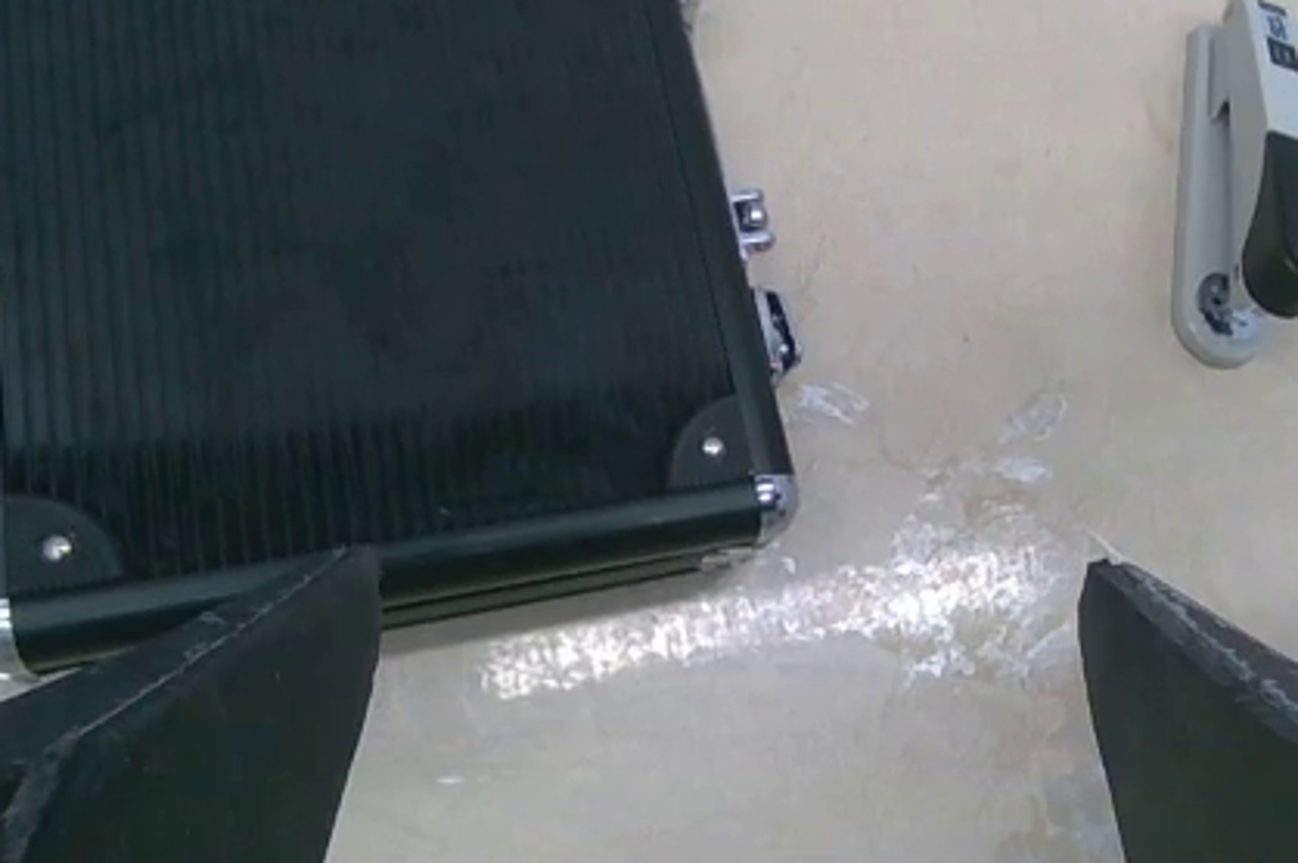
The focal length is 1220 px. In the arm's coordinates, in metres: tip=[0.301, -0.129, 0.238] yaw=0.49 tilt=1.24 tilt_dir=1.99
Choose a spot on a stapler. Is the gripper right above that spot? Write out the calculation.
Stapler: at (1256, 172)
Spot straight below the gripper: (581, 759)
Offset right in the picture: about 0.221 m
Offset up in the picture: about 0.203 m
Picture right, in the arm's axes = (cos(yaw), sin(yaw)) = (cos(0.49), sin(0.49)) = (0.882, 0.471)
Picture up, in the arm's axes = (-sin(yaw), cos(yaw)) = (-0.471, 0.882)
Move = offset right * picture right + offset up * picture up = 0.221 * (0.882, 0.471) + 0.203 * (-0.471, 0.882) = (0.099, 0.283) m
Target = tip + move = (0.301, -0.129) + (0.099, 0.283) = (0.400, 0.154) m
Length of the move = sqrt(0.099^2 + 0.283^2) = 0.300 m
Lined up (within 0.02 m)? 0.300 >= 0.02, so no
